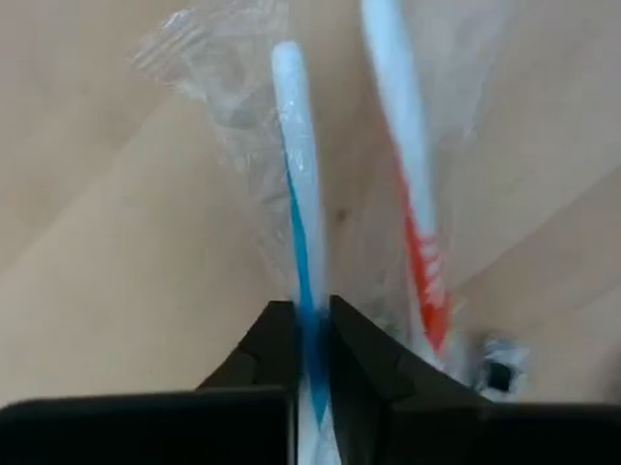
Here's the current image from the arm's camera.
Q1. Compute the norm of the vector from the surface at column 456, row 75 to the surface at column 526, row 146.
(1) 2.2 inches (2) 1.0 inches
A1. 2

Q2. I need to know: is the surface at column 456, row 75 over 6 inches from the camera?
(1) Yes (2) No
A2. 2

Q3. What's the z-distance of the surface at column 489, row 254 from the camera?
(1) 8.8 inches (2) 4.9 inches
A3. 2

